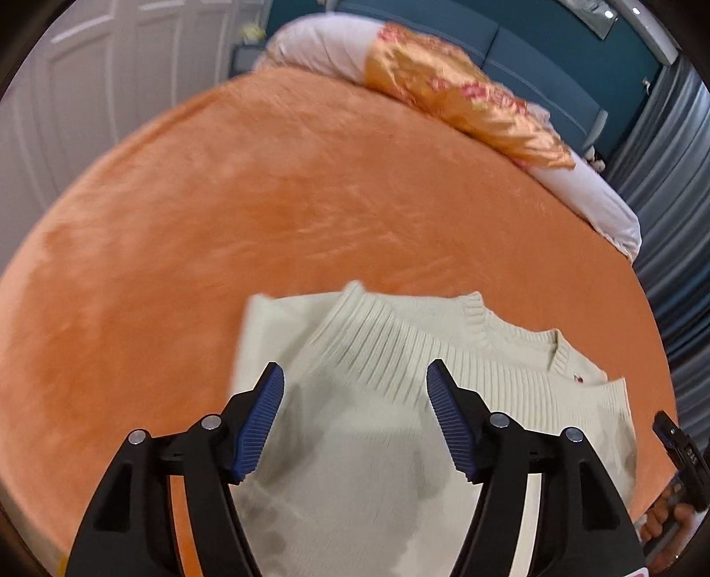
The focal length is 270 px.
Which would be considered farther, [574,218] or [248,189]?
[574,218]

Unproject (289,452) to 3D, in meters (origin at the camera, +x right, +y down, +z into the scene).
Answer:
(-0.037, 0.087, 0.135)

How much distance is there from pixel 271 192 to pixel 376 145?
241mm

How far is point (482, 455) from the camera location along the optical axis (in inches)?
2.47

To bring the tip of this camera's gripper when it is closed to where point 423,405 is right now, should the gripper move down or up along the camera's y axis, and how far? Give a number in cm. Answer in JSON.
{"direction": "down", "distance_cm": 3.7}

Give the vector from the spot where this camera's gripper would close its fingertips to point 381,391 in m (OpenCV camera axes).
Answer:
(0.016, 0.024, 0.036)

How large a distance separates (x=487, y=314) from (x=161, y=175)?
0.397 m

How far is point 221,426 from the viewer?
2.75 inches

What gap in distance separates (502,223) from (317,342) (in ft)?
1.269

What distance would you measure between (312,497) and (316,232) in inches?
8.75

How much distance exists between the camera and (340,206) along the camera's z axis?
11.55 inches

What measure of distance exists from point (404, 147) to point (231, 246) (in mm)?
383

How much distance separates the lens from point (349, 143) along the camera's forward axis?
0.391m

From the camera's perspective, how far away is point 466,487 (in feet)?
0.485

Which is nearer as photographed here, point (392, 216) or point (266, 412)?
point (266, 412)

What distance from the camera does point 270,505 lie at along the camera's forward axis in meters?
0.116

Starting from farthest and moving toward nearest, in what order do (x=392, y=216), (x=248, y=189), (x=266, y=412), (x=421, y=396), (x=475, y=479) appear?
(x=392, y=216) → (x=248, y=189) → (x=421, y=396) → (x=266, y=412) → (x=475, y=479)

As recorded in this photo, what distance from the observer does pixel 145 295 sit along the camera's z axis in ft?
0.557

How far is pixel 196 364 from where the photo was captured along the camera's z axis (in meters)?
0.160

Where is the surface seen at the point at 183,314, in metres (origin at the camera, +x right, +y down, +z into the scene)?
(-0.127, 0.013, 0.175)

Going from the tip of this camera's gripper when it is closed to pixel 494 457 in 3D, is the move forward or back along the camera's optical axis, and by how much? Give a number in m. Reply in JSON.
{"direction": "back", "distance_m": 0.070}

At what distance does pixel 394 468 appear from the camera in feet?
0.478

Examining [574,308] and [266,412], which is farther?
[574,308]

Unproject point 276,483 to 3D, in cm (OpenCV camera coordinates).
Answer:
(-4.4, 10.4, 12.4)

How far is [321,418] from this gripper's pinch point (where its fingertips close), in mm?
45

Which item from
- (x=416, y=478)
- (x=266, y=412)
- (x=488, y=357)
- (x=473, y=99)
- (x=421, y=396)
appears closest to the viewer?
(x=266, y=412)

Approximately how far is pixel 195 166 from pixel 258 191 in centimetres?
9.8
